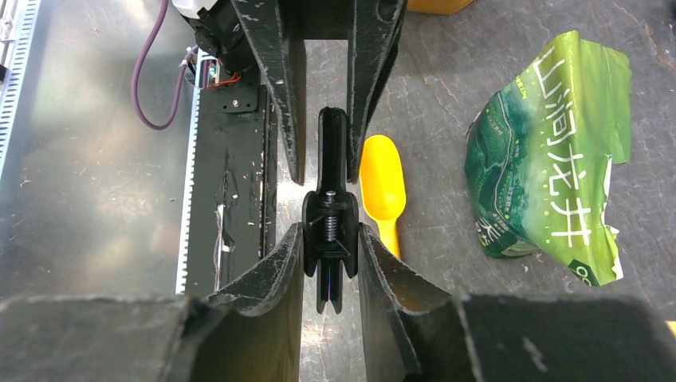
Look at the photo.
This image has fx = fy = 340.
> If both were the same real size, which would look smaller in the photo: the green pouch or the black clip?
The green pouch.
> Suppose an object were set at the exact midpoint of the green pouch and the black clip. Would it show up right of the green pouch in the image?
No.
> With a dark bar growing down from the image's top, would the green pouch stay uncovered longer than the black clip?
No.
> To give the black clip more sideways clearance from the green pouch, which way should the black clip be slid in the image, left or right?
Left.
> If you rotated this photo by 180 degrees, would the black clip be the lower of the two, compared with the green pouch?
No.
